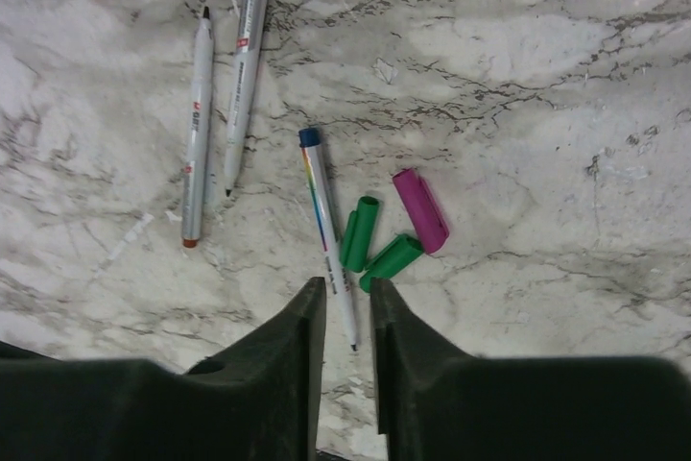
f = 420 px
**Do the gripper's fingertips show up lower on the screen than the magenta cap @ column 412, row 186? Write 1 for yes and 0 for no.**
1

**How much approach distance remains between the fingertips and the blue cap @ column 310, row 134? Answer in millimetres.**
82 millimetres

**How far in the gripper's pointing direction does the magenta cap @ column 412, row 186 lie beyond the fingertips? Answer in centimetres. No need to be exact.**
6 centimetres

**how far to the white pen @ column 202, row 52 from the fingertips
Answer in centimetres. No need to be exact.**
14 centimetres

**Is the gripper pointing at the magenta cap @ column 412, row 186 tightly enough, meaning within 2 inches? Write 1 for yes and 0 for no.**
1

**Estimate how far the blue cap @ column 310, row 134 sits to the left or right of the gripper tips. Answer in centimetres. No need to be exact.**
left by 2 centimetres

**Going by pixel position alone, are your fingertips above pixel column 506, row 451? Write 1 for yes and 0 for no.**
1

